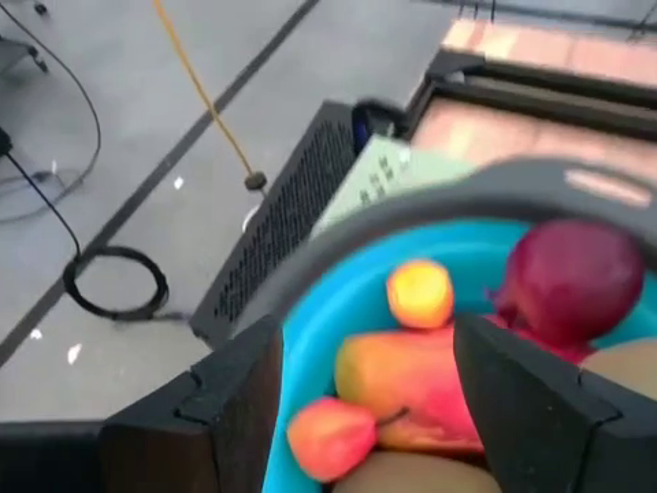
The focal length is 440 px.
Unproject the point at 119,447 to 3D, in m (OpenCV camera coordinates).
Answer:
(-0.018, 0.018, 0.038)

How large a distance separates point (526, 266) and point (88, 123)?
230.6 centimetres

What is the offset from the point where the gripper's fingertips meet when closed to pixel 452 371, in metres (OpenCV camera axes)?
(0.039, 0.029, 0.064)

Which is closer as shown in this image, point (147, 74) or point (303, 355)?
point (303, 355)

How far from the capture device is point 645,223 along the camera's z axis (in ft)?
0.56

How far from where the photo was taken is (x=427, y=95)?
0.55 meters

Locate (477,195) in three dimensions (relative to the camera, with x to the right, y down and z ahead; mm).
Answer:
(65, -22, 194)

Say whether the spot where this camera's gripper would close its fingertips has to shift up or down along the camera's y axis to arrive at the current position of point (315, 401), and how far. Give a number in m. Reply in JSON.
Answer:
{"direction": "down", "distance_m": 0.043}

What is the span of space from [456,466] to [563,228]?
3.87 inches

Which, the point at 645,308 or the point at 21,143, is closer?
the point at 645,308

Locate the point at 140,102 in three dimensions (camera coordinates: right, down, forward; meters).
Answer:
(-0.898, -0.689, 2.104)

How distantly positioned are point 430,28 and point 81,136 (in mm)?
1706

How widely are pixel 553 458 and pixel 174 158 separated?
1957 mm

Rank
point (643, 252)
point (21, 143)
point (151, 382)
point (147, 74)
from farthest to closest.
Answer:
point (147, 74)
point (21, 143)
point (151, 382)
point (643, 252)

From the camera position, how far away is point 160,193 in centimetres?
174.8

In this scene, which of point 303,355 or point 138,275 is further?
point 138,275

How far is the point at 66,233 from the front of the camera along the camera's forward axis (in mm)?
1684

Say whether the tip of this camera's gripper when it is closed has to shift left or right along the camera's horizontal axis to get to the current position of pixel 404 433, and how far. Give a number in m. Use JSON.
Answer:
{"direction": "right", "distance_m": 0.020}

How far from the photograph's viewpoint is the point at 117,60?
232.7 centimetres

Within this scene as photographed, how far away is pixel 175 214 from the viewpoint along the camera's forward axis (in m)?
1.68

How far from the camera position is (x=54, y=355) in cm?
139.7

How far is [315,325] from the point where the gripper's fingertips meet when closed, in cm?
8.8

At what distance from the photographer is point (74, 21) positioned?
262.7 centimetres

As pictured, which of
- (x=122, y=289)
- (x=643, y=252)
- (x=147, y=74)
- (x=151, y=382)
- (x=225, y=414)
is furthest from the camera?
(x=147, y=74)

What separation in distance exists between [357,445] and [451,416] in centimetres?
3.7

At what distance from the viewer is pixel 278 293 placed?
181mm

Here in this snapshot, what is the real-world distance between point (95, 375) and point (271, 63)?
154.1cm
